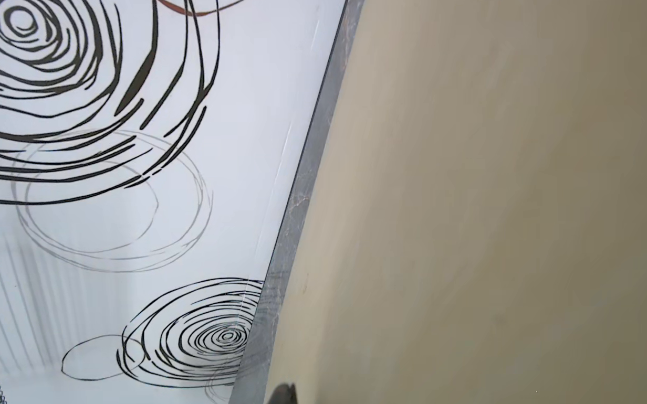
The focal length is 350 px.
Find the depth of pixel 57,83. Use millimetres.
302 mm
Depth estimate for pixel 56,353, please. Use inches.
20.1 in
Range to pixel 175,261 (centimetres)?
47.8 cm
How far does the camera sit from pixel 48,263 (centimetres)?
41.1 cm
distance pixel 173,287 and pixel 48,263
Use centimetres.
14.9 cm
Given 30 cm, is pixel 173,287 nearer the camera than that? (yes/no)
no
